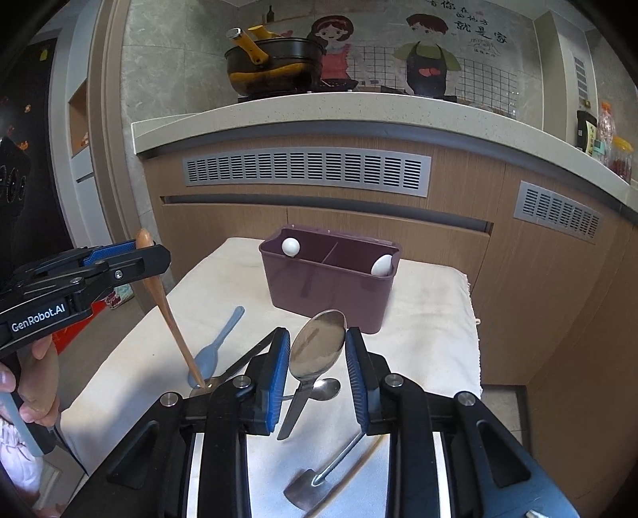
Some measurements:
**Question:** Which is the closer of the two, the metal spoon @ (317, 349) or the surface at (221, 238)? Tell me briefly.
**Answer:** Going with the metal spoon @ (317, 349).

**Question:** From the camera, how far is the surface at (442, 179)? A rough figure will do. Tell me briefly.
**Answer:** Approximately 39 cm.

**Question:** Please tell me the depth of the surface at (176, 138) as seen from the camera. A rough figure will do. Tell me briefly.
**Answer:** Roughly 48 cm from the viewpoint.

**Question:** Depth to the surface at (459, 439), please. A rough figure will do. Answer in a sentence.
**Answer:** The depth is 5 cm.

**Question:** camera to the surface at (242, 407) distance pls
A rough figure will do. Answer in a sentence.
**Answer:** I'd estimate 7 cm.

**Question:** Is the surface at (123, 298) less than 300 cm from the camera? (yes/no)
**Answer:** Yes.

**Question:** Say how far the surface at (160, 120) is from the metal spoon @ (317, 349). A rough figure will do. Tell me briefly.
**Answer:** Around 87 cm.

